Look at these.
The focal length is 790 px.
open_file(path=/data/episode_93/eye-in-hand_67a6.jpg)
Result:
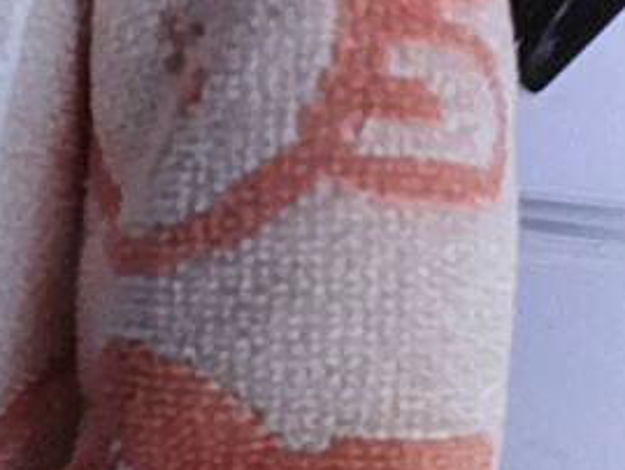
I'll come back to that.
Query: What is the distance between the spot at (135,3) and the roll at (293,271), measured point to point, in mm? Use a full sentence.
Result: The direct distance between the spot at (135,3) and the roll at (293,271) works out to 33 millimeters.
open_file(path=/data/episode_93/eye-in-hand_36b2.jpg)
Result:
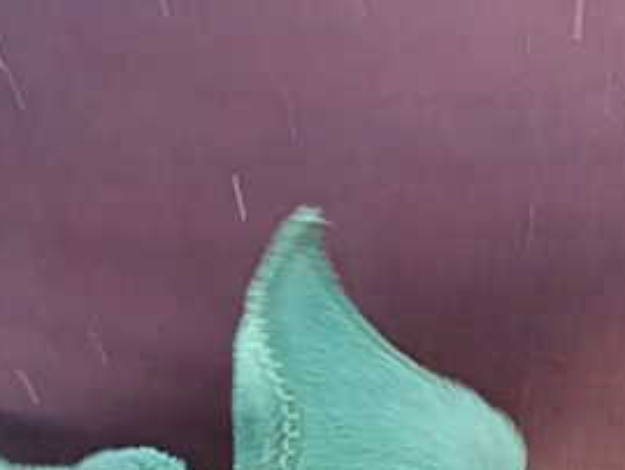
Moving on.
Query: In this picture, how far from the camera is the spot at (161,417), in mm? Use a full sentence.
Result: From the viewpoint of this photo, the spot at (161,417) is 401 millimeters away.
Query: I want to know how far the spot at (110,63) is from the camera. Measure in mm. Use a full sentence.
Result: The spot at (110,63) has a depth from the camera of 517 millimeters.
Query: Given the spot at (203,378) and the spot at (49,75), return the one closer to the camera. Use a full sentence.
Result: Checking the spot at (203,378) against the spot at (49,75), the one with less depth is the spot at (203,378).
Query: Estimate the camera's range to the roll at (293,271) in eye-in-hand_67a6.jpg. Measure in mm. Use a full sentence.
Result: The depth of the roll at (293,271) in eye-in-hand_67a6.jpg is 71 millimeters.
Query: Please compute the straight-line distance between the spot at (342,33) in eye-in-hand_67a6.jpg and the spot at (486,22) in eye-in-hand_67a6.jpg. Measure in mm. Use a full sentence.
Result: Measured in 3D, the distance from the spot at (342,33) in eye-in-hand_67a6.jpg to the spot at (486,22) in eye-in-hand_67a6.jpg is 17 millimeters.
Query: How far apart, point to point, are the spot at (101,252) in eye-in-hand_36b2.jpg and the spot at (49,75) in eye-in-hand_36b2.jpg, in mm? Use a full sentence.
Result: The spot at (101,252) in eye-in-hand_36b2.jpg and the spot at (49,75) in eye-in-hand_36b2.jpg sit about 155 millimeters from each other.
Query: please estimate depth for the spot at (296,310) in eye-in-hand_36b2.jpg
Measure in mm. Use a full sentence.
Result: The distance from the camera to the spot at (296,310) in eye-in-hand_36b2.jpg comes out to 135 millimeters.
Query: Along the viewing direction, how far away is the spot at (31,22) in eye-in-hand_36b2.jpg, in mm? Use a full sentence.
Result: From the lens, the spot at (31,22) in eye-in-hand_36b2.jpg is about 557 millimeters away.
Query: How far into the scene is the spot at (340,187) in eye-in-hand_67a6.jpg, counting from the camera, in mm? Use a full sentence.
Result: Measured from the camera, the spot at (340,187) in eye-in-hand_67a6.jpg is 72 millimeters away.
